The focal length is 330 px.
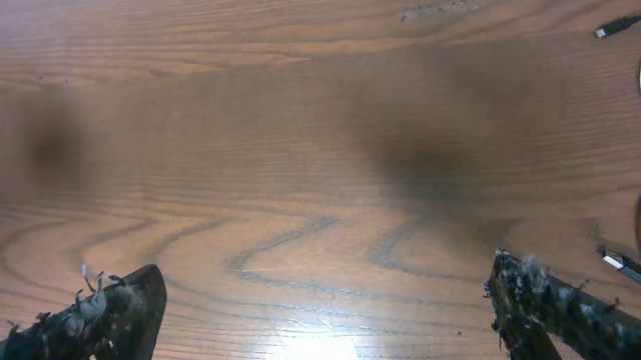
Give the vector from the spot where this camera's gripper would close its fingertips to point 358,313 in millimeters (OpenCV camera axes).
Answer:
(35, 82, 185)

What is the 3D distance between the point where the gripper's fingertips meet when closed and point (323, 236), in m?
0.211

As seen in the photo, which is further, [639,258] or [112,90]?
[112,90]

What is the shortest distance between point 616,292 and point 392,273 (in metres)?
0.168

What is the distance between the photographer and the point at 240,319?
0.981ft

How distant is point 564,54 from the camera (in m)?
0.304

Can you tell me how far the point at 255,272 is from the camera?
30.8cm

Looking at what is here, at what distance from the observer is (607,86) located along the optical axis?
289 millimetres

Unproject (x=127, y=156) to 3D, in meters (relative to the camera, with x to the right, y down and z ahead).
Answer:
(-0.221, -0.026, 0.375)

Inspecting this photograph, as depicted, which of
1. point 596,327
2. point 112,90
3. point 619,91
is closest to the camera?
point 596,327

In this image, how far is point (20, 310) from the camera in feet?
1.145

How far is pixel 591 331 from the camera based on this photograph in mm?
62

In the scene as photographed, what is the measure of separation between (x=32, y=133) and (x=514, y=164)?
22.04 inches

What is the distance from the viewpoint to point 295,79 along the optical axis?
35.7 cm

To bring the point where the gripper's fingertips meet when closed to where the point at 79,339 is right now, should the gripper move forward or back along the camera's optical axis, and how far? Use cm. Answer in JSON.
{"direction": "back", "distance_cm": 3.1}

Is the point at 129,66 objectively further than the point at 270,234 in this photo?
Yes

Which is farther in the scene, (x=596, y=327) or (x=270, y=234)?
(x=270, y=234)

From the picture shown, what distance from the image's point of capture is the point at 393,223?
29.5 cm

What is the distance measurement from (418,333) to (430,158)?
0.153 m

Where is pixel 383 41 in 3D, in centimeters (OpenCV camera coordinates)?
(7.0, -14.7, 34.8)

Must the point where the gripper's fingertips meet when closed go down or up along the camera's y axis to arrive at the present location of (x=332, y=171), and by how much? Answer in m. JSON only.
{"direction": "up", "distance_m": 0.042}

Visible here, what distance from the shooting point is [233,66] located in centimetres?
37.9

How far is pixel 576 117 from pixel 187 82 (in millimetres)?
403

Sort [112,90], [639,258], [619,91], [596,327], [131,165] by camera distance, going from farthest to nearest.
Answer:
[112,90], [131,165], [619,91], [639,258], [596,327]

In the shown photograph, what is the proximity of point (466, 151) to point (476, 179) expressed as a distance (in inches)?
1.09

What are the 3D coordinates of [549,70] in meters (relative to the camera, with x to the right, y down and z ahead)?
(0.218, -0.102, 0.303)

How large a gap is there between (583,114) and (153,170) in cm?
43.0
